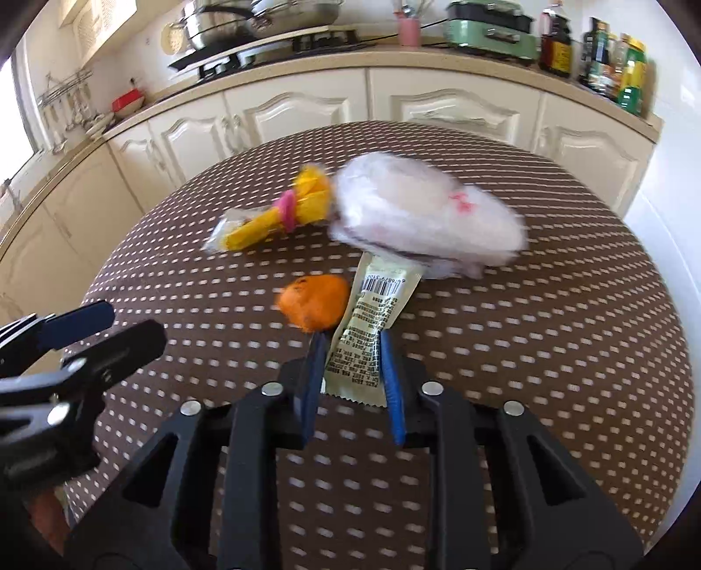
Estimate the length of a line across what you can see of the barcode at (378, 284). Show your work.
True span: about 1.8 cm
Endpoints: (363, 282), (398, 288)
Span in pixels = sqrt((398 - 363)^2 + (288 - 282)^2) = 36 px
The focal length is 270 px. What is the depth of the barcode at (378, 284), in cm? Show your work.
Depth = focal length * true span / span in pixels = 270 * 1.8 / 36 = 13.5 cm
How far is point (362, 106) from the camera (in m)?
0.554
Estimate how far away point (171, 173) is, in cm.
85.3
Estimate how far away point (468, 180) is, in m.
0.213
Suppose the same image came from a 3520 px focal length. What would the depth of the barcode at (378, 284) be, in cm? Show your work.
Depth = focal length * true span / span in pixels = 3520 * 1.8 / 36 = 176.0 cm
